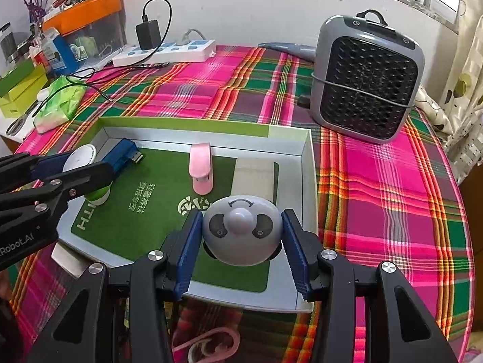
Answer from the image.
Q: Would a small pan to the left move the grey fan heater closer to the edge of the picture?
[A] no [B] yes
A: B
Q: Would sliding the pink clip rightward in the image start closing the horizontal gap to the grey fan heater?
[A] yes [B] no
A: A
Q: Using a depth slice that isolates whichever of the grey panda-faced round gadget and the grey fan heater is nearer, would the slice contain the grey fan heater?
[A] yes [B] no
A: B
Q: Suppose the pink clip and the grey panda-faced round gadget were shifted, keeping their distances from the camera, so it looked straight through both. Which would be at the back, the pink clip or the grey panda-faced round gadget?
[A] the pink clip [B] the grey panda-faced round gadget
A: A
